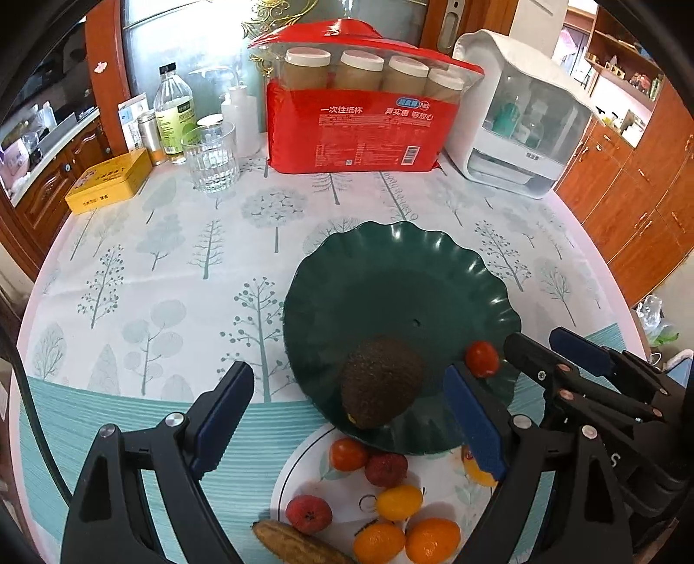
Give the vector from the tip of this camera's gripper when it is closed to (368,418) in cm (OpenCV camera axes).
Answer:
(1.7, 5.4, 4.5)

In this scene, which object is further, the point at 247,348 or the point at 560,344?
the point at 247,348

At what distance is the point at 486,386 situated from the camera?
219 mm

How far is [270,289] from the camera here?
0.265 metres

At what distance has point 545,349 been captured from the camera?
113 mm

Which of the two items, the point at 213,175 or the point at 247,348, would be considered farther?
the point at 213,175

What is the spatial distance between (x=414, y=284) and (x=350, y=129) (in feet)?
0.747

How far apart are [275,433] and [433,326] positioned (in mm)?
177

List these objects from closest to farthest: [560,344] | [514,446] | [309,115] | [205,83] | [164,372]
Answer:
[514,446], [560,344], [164,372], [309,115], [205,83]

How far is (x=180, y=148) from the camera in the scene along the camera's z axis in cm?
35.6

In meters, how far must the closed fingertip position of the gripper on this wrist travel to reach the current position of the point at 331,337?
0.103

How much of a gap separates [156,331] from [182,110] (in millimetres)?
366

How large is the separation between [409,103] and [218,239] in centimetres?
31.0

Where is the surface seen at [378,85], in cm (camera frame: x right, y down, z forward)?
(4.2, -27.1, 26.7)

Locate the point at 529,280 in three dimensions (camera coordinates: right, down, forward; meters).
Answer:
(0.264, -0.020, 0.317)

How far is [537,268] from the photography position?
333mm

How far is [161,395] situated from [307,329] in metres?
0.156

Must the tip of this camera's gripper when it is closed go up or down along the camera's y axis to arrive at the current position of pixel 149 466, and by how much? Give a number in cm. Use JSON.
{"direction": "down", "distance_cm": 2.1}

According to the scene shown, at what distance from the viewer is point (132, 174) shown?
311mm

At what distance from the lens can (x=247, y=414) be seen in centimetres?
19.8

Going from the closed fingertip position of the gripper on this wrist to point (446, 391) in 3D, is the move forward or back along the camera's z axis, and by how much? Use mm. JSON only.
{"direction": "back", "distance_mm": 23}

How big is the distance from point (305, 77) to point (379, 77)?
0.096m

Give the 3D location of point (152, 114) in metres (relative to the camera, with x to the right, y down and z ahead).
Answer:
(-0.342, -0.318, 0.298)

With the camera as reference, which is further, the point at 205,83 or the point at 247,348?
the point at 205,83

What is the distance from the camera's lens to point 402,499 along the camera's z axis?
151 millimetres

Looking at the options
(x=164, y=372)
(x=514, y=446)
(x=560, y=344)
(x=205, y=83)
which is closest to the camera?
(x=514, y=446)

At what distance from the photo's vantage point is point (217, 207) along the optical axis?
1.061 feet
